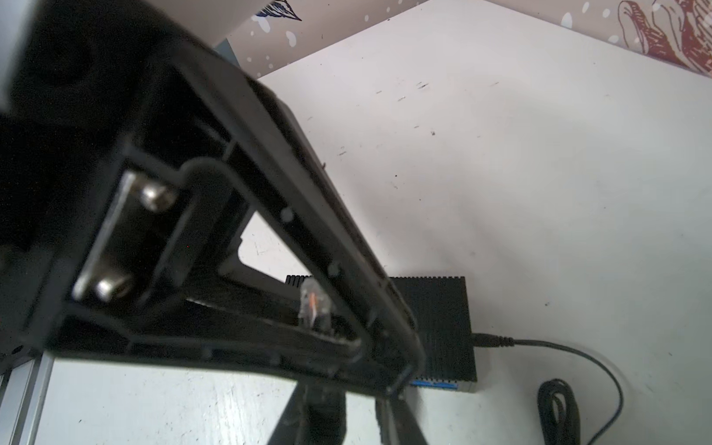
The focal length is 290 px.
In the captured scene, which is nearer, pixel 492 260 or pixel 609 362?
pixel 609 362

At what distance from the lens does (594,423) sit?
6.95 inches

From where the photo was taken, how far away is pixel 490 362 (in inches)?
8.03

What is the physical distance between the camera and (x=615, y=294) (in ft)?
0.704

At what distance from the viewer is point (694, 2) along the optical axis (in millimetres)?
337

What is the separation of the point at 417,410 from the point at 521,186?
8.14 inches

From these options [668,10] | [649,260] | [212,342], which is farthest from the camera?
[668,10]

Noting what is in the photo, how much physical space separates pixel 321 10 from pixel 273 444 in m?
0.665

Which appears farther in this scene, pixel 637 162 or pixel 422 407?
pixel 637 162

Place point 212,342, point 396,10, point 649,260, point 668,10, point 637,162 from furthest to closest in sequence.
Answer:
1. point 396,10
2. point 668,10
3. point 637,162
4. point 649,260
5. point 212,342

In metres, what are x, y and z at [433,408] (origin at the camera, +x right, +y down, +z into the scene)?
(0.050, 0.113, 0.194)

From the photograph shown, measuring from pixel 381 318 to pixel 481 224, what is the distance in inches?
8.97

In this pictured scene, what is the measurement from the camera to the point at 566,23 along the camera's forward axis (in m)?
0.461

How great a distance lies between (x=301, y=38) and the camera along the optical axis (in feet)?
1.923

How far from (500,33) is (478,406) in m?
0.477

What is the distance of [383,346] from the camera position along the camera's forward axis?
7.1 cm

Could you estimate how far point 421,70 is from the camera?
1.428 ft

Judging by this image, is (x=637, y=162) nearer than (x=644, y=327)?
No

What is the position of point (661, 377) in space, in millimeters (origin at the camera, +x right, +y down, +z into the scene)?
(183, 87, 183)

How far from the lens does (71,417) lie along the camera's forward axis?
0.236 m

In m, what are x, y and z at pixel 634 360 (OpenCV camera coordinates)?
(0.174, 0.081, 0.190)

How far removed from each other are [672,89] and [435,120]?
9.36 inches

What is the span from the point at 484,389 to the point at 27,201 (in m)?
0.229
